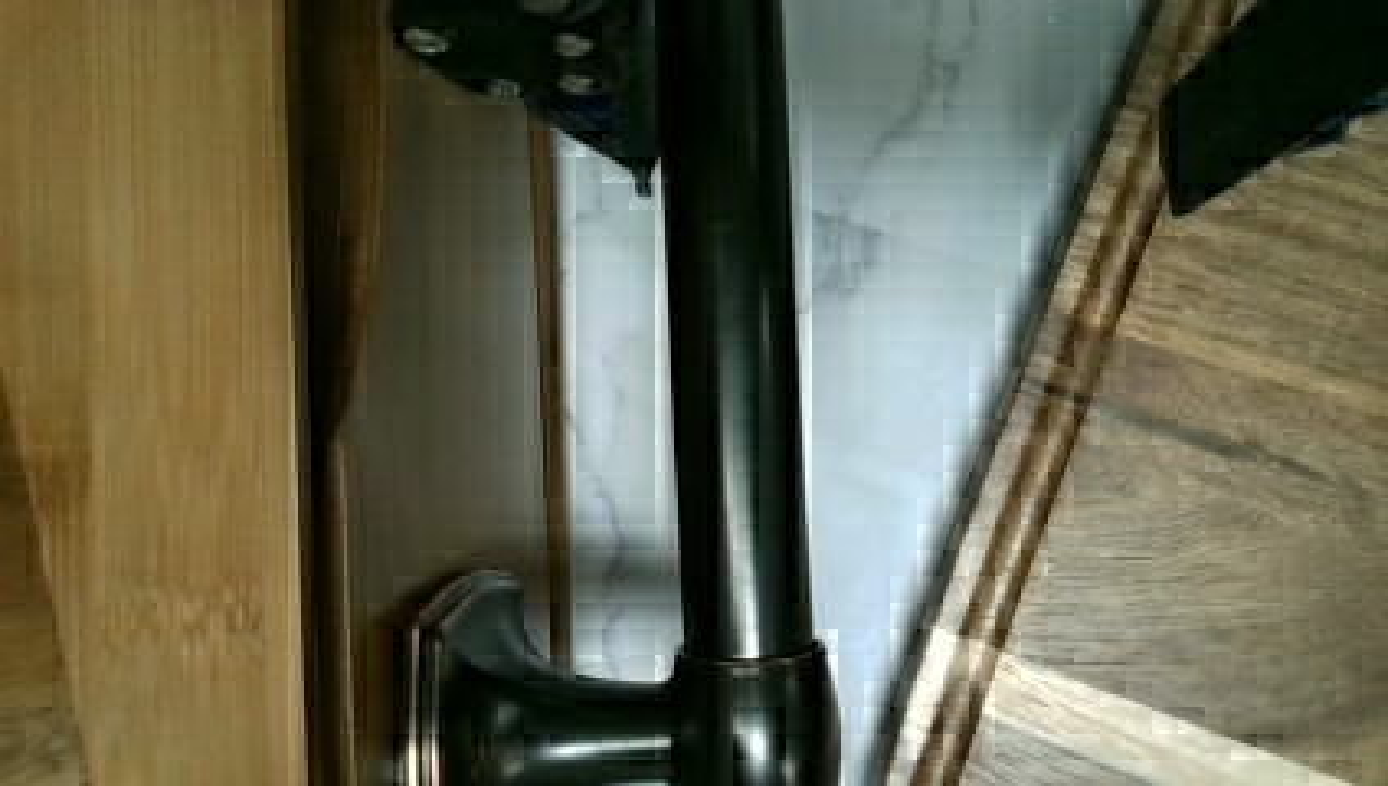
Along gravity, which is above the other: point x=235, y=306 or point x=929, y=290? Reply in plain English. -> It's point x=235, y=306.
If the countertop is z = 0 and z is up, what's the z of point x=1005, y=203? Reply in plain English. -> It's 0.0 cm up.
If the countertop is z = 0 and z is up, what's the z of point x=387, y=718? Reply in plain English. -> Its height is 10.2 cm.
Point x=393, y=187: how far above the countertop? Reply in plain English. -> Its height is 9.7 cm.
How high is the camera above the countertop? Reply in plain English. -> It's 24.3 cm up.
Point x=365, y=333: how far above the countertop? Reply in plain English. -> Its height is 10.9 cm.
